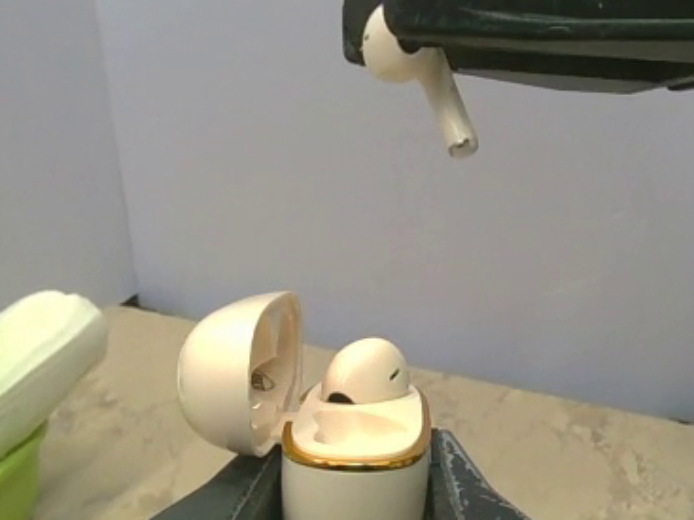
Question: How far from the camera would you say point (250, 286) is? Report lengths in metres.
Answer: 0.873

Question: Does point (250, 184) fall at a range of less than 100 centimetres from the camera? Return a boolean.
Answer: True

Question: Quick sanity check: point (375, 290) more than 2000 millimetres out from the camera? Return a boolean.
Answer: False

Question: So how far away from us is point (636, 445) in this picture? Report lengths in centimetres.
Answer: 60.7

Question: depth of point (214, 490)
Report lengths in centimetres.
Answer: 10.6

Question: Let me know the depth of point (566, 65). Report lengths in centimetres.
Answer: 16.2

